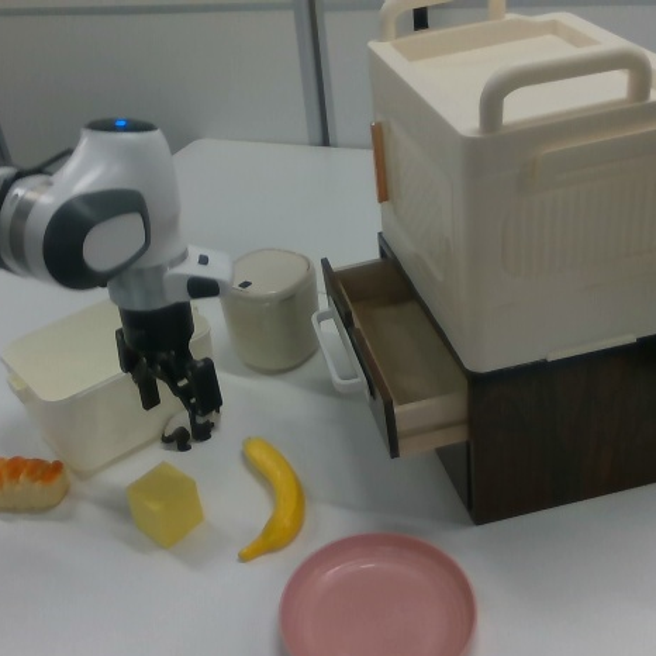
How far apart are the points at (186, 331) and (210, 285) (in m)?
0.07
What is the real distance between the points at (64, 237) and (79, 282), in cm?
4.7
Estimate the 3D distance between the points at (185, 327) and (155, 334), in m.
0.03
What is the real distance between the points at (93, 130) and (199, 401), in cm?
29.4
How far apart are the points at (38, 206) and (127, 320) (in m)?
0.18
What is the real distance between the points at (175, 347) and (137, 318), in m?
0.05
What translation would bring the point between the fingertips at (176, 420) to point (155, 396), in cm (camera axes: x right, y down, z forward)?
-2.8, -2.6, 2.5
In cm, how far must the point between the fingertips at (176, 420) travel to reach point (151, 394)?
4.7
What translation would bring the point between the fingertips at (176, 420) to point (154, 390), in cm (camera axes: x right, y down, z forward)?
-2.9, -3.3, 2.0
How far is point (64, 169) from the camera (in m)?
0.76
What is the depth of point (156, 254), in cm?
82.9
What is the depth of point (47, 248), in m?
0.73
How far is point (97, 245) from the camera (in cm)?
74.6
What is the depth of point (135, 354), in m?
0.99
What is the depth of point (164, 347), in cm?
88.5
